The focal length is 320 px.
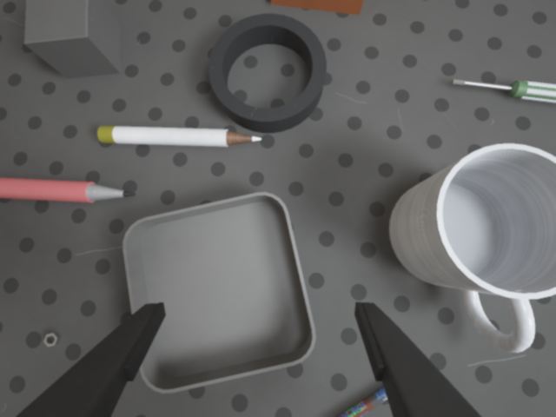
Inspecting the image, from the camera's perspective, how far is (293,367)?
0.815 ft

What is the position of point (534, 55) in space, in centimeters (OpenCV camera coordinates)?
(23.0, -13.8, 28.4)

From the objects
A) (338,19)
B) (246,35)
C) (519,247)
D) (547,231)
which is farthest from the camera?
(338,19)

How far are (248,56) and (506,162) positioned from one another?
0.225 meters

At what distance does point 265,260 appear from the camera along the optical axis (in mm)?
259

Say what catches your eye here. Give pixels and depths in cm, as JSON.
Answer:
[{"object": "nut", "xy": [49, 339], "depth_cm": 25.6}, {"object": "tray", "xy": [220, 291], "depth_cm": 25.7}, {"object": "marker", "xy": [171, 136], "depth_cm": 26.7}, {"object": "mug", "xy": [485, 234], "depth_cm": 25.6}, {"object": "screwdriver", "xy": [520, 89], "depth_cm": 26.6}, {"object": "pen", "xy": [366, 404], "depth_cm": 23.5}]

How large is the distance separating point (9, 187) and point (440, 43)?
39.5 centimetres

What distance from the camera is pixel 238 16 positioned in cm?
30.0

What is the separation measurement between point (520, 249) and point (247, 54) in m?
0.274

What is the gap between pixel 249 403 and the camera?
245 mm

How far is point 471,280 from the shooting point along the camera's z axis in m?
0.173

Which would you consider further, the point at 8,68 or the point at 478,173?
the point at 8,68

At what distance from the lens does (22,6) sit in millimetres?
309

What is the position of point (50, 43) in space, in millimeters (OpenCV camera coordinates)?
(-178, -130, 248)

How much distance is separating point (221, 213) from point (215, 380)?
0.125m

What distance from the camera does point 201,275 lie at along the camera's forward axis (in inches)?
10.20

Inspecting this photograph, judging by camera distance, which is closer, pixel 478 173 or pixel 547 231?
pixel 547 231

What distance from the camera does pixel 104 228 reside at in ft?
0.890
